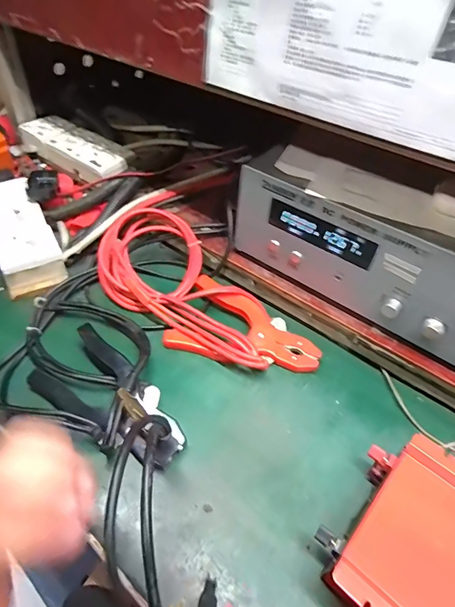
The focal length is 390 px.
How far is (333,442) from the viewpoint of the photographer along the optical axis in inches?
18.57

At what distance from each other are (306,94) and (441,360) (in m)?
0.339

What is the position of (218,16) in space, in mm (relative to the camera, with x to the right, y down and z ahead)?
(-10, -287, 390)

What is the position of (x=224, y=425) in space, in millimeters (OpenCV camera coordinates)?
(-5, 148, 472)

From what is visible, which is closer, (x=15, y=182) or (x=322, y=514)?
(x=322, y=514)

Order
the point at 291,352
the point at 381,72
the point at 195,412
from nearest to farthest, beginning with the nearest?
the point at 381,72
the point at 195,412
the point at 291,352

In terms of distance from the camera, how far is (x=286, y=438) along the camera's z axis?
0.474 metres

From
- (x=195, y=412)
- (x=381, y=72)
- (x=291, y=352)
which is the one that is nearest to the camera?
(x=381, y=72)

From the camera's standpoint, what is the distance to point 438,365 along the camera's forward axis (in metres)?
0.484

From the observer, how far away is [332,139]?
55.5cm

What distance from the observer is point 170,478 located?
425mm

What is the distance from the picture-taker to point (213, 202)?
2.395 ft

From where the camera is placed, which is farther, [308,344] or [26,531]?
[308,344]

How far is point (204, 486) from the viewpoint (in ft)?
1.389

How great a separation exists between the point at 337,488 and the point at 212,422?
0.508 feet

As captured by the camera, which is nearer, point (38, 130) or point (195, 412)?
point (195, 412)

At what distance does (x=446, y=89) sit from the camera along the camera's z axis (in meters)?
0.323

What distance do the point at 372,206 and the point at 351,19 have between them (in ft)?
0.607

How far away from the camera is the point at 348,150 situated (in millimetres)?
565

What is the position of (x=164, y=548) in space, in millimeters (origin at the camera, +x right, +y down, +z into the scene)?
(-62, 239, 377)

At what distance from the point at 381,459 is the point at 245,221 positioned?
1.110 ft

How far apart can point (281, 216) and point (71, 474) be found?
396mm

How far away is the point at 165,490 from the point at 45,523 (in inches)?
9.74
